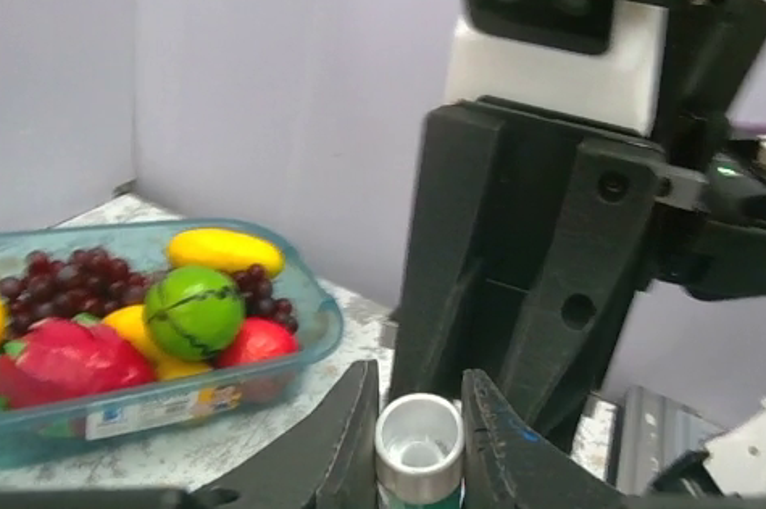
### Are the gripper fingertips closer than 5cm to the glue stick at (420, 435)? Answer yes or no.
Yes.

